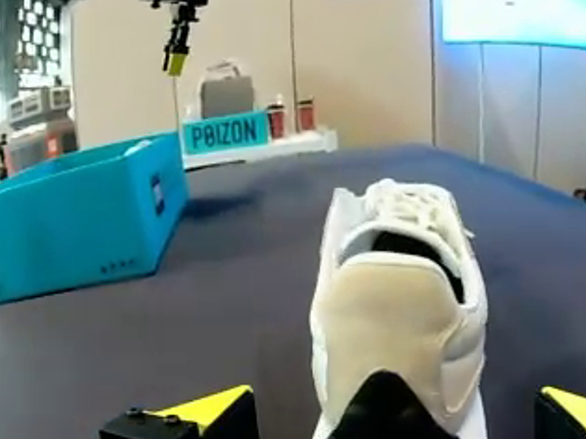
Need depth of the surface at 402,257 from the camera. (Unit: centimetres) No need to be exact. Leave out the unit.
13
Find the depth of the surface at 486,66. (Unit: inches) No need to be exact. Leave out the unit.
84
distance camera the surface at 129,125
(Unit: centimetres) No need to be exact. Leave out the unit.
246
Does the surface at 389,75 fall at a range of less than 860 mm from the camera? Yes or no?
No.
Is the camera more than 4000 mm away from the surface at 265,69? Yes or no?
No.
